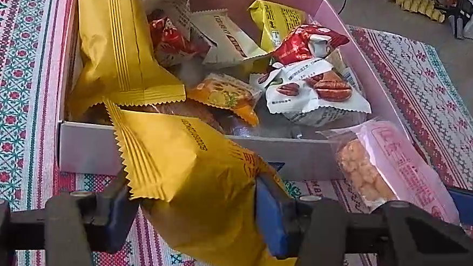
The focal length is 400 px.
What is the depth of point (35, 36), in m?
0.307
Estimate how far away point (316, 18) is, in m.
0.413
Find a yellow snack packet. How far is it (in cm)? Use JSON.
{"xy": [196, 177], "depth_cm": 12.4}
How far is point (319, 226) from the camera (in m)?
0.085
